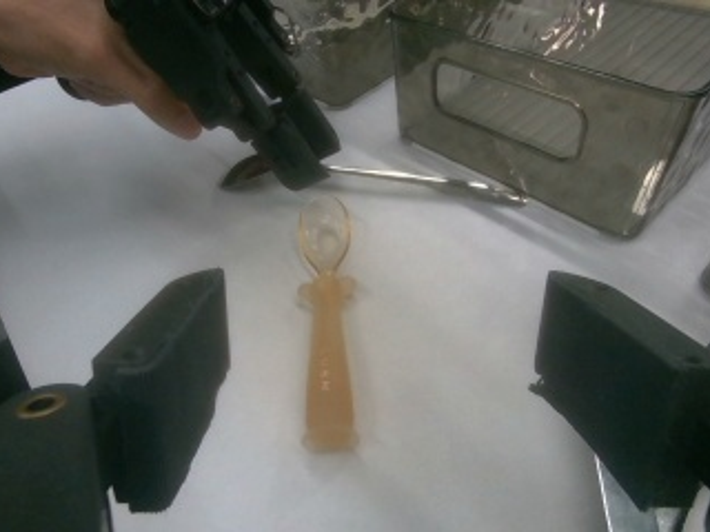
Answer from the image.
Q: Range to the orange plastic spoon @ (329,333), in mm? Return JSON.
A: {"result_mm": 206}
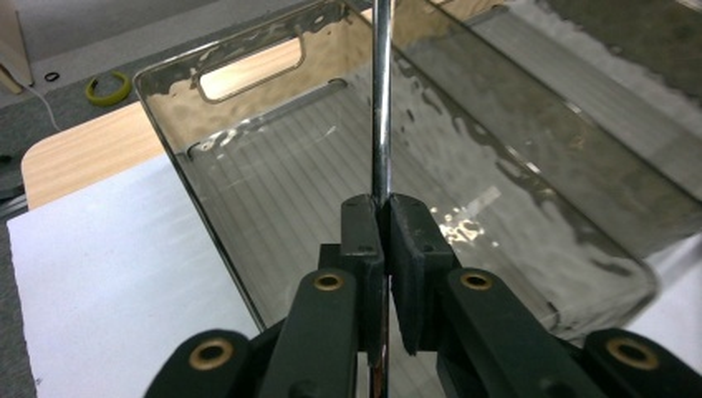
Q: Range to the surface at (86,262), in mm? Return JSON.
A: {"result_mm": 243}
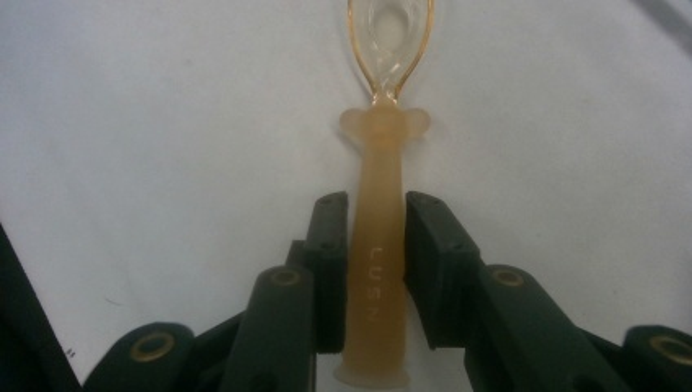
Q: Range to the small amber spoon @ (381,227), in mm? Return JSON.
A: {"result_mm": 88}
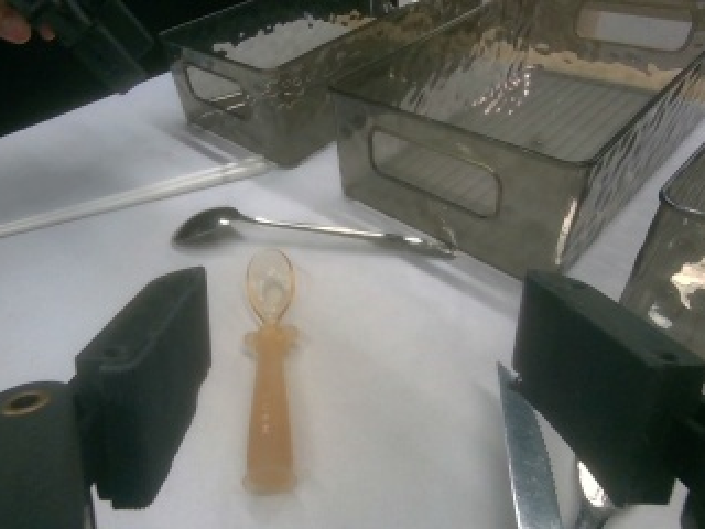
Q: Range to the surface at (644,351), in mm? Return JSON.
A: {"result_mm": 76}
